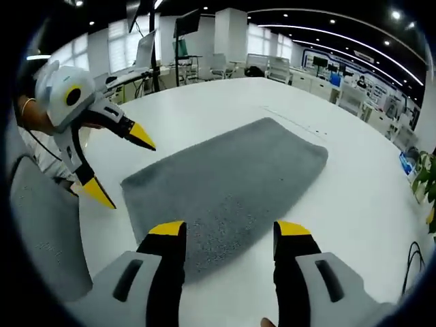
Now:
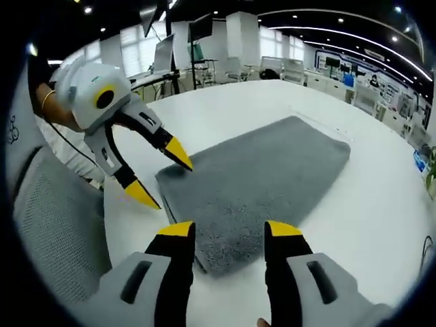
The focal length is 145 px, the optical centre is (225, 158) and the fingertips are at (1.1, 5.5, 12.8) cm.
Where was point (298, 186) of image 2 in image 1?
[272, 189]
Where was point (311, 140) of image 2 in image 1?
[287, 143]
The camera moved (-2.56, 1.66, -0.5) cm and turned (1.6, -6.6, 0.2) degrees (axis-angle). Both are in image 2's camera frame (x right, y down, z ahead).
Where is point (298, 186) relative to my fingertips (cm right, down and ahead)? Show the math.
Same point in image 1: (272, 189)
Lens distortion: small
Corrected for the turn = (272, 189) rotated by (-1.6, 6.6, -0.2) degrees = (292, 195)
Shift in y = 195 - 186 = 9 px, too small to triangulate
Depth by eye: about 19.4 cm
Right of the camera: about 10.8 cm
Down from the camera: about 4.1 cm
From the fingertips = (right, down, depth) - fingertips = (10.8, 4.1, 19.4) - (1.1, 5.5, 12.8) = (9.7, -1.4, 6.6) cm
Is that point where the fingertips would close? no
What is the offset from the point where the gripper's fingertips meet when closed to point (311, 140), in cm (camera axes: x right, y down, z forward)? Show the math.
Same point in image 1: (287, 143)
Lens distortion: too large to triangulate
Depth by eye: about 28.3 cm
Right of the camera: about 19.4 cm
Down from the camera: about -4.0 cm
From the fingertips = (right, down, depth) - fingertips = (19.4, -4.0, 28.3) - (1.1, 5.5, 12.8) = (18.3, -9.5, 15.5) cm
Is that point where the fingertips would close? no
